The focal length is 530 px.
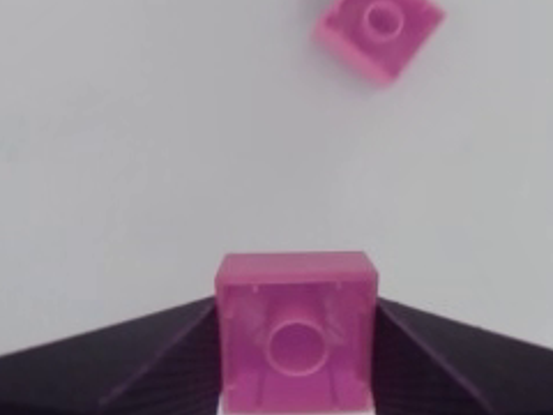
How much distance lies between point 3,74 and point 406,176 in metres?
0.157

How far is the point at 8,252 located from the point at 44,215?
2.3 cm

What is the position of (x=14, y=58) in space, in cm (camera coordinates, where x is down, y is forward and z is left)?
(-5.5, 17.6, 10.0)

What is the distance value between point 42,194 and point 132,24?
0.071 metres

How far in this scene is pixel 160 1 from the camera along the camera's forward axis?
0.176 metres

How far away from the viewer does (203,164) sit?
0.182 m

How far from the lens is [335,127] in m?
0.182

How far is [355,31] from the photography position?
0.535ft

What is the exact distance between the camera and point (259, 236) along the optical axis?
18.5 centimetres

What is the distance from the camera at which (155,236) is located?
0.603 ft

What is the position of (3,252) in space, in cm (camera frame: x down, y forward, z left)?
(1.9, 18.3, 10.5)

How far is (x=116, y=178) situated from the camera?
0.596 ft

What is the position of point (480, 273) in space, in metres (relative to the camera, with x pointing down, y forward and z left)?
(0.026, 0.189, -0.077)

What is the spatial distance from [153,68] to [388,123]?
86 millimetres

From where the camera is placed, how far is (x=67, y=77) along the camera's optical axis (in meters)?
0.177

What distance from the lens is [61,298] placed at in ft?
0.607

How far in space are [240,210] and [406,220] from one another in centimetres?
6.0

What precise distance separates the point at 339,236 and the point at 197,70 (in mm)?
78
